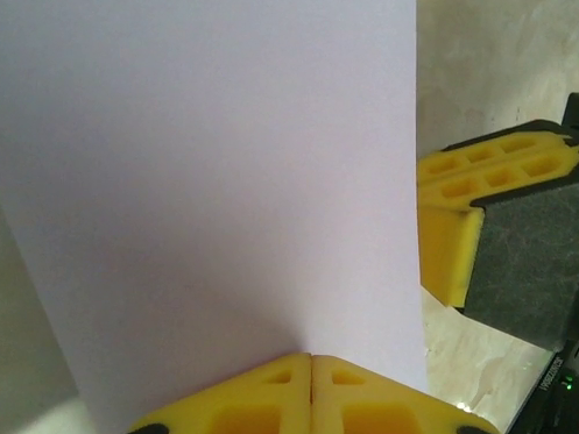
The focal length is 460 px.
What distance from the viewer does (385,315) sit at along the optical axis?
135 millimetres

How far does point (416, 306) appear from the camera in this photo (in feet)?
0.47

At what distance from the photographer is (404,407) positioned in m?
0.07

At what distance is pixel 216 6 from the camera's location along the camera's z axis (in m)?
0.09

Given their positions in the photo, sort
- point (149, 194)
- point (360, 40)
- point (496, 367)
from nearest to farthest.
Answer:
point (149, 194) < point (360, 40) < point (496, 367)

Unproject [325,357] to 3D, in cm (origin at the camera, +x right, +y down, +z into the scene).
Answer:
(0.7, 2.7, 8.8)

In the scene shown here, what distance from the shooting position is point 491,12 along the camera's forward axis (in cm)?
19.3

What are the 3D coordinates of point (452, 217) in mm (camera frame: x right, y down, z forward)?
(44, 0, 123)

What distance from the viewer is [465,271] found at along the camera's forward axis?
0.13m

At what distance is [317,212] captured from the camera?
11.2 centimetres

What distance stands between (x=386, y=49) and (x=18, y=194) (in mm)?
90

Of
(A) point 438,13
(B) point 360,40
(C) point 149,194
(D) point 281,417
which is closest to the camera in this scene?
(D) point 281,417

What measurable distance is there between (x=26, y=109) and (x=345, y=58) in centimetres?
6.9

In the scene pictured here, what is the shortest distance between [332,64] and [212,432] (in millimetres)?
81

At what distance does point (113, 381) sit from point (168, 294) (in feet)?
0.07

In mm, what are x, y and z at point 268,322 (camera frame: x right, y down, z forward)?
(-5, 25, 109)

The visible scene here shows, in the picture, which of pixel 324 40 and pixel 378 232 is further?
pixel 378 232

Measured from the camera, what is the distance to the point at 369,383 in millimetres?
78

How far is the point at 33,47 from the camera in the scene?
7.6 centimetres

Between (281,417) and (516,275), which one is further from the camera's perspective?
(516,275)

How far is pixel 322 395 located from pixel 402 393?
0.01 meters

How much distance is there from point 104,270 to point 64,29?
0.04 metres

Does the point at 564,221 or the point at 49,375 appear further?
the point at 564,221
